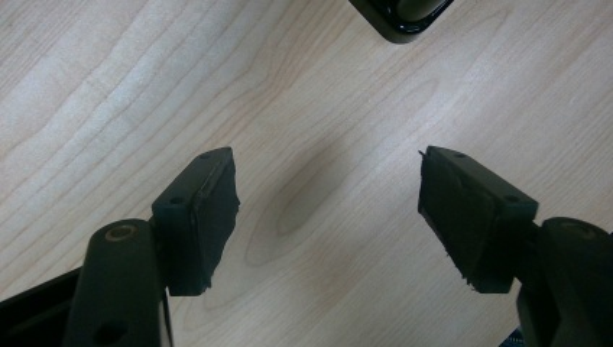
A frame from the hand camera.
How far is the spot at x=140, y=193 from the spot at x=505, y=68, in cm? About 18.5 cm, straight-line.
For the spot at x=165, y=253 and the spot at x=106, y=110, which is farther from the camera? That's the spot at x=106, y=110.
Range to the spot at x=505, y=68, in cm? About 15.3 cm.
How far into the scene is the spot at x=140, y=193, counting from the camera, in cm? Its depth is about 14.5 cm.
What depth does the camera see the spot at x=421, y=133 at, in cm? 15.3 cm or so.
